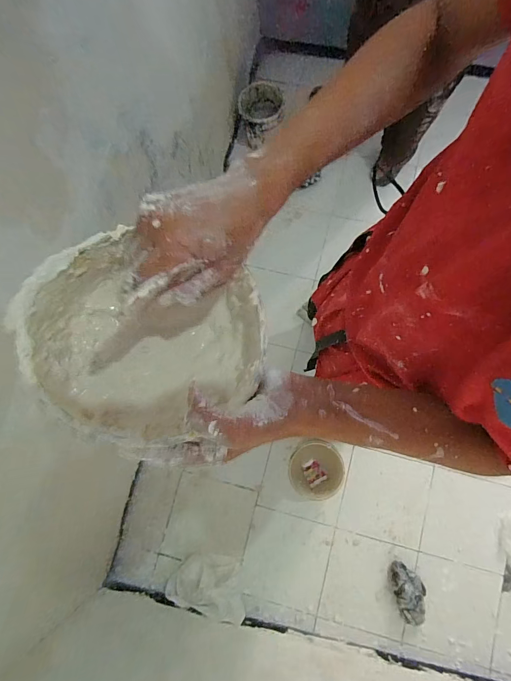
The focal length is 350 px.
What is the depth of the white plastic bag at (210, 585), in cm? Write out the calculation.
Endpoints: (165, 594), (241, 595)
Actual size ~ 27.0 cm
Size in the image = sqrt((241 - 165)**2 + (595 - 594)**2) = 76 px
Distance from the camera = focal length * actual size / size in the image = 350 * 27.0 / 76 = 124.3 cm
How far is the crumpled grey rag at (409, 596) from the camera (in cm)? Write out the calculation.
Endpoints: (396, 559), (419, 626)
Actual size ~ 24.7 cm
Size in the image = sqrt((419 - 396)**2 + (626 - 559)**2) = 71 px
Distance from the camera = focal length * actual size / size in the image = 350 * 24.7 / 71 = 121.8 cm
